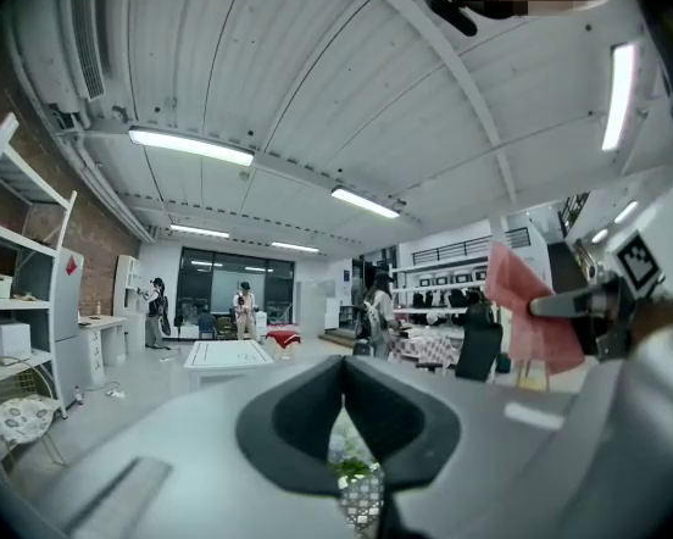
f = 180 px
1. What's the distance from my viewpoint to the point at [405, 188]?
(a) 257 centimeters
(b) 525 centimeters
a
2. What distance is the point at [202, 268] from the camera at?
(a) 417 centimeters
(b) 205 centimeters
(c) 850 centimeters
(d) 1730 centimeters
a
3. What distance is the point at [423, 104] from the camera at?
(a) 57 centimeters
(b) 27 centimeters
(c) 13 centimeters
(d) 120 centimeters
d
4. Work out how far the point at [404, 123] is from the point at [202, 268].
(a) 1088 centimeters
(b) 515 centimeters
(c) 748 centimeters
b
